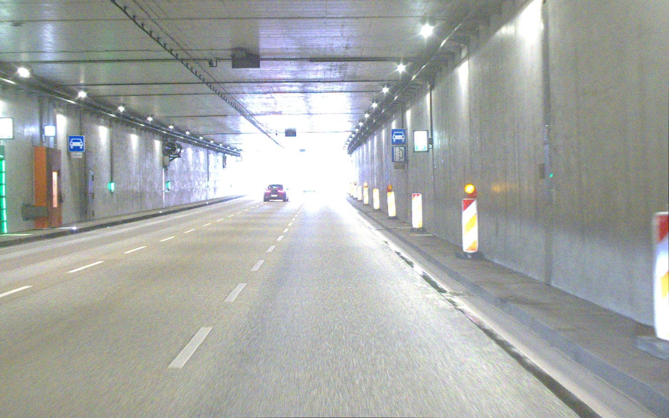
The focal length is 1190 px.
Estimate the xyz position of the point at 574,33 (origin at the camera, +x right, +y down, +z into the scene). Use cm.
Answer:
(313, -219, 1540)

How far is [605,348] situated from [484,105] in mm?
14961

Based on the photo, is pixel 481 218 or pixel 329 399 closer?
pixel 329 399

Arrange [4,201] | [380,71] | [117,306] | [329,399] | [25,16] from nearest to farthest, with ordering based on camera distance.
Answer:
[329,399] → [117,306] → [25,16] → [4,201] → [380,71]

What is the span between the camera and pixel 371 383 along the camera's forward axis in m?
9.40

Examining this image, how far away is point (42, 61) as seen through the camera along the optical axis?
111ft

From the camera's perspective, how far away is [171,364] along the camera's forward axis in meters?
10.5

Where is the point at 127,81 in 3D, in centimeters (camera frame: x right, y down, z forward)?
(-706, -422, 4108)

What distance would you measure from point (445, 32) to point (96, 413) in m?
21.5

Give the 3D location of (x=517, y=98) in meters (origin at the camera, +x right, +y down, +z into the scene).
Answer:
(3.18, -1.82, 20.47)

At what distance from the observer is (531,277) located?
57.9 ft

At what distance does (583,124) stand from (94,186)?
33596 millimetres

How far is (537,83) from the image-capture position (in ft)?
60.5

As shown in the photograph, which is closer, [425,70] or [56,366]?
[56,366]

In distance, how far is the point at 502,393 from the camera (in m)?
8.90

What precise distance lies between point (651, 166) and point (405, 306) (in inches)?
174

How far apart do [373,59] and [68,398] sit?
27264mm

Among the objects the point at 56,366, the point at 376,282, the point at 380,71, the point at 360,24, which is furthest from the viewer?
the point at 380,71

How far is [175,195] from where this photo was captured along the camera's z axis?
7099cm

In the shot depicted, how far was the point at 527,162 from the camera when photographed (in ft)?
64.3

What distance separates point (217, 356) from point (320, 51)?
73.9 ft

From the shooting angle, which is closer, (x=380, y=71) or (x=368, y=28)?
(x=368, y=28)

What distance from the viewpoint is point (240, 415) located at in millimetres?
8102
